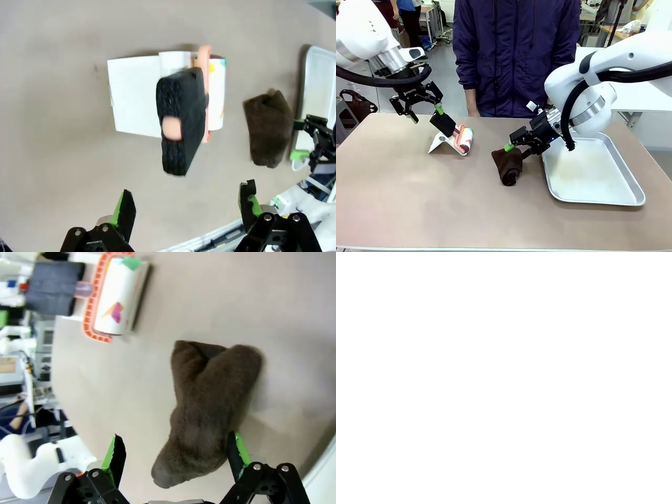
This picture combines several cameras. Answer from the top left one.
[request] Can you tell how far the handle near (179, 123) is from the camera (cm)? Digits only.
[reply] 13.0
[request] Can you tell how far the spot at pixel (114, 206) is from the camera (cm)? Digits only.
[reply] 32.1
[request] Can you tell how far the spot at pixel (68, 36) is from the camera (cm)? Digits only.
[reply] 20.7
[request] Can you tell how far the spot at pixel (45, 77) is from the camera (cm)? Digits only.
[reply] 21.4
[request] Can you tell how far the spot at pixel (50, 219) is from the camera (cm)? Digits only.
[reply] 28.2
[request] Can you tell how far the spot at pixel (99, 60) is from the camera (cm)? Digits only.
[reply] 23.4
